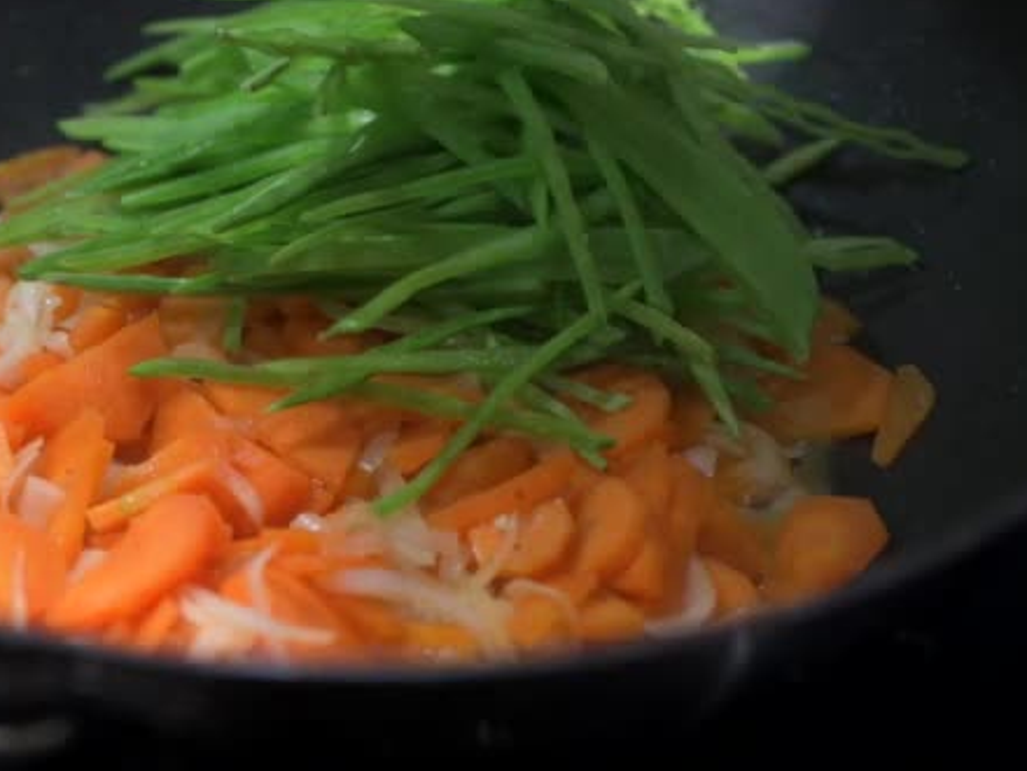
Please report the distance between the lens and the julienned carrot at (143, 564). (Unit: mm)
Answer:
390 mm
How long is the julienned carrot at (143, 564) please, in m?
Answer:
0.034 m
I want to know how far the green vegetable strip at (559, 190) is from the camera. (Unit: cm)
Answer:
42.0 cm
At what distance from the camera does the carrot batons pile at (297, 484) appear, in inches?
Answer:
16.3 in
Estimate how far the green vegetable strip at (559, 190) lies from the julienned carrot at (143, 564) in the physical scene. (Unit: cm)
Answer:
10.2 cm
